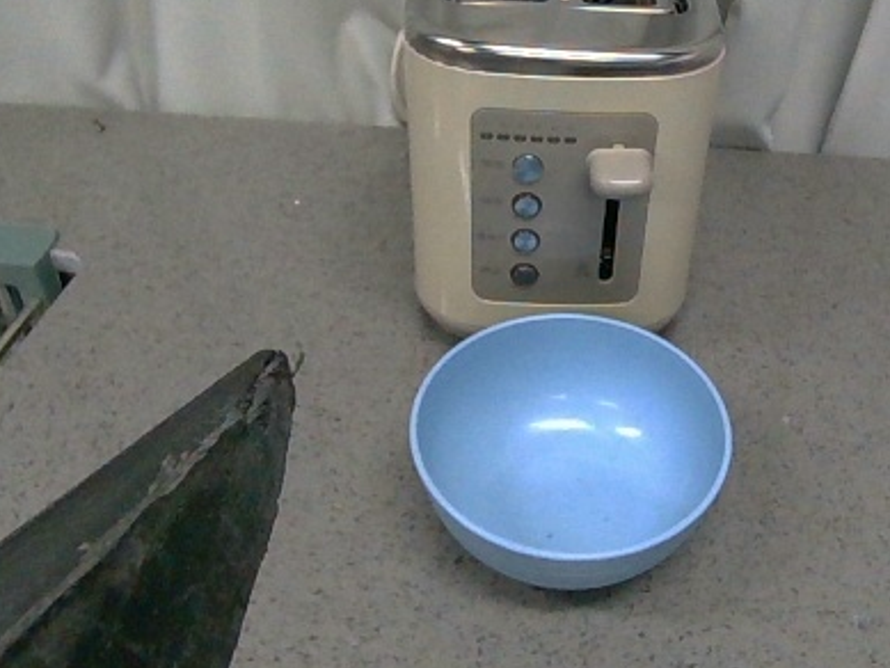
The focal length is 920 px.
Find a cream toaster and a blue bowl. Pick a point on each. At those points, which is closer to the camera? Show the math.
Cream toaster: pixel (561, 49), depth ≈ 39.8 cm
Blue bowl: pixel (570, 438), depth ≈ 44.5 cm
Comparison: 39.8 < 44.5
Answer: cream toaster
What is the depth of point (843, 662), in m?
0.36
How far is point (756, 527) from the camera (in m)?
0.42
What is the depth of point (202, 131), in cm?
69.3
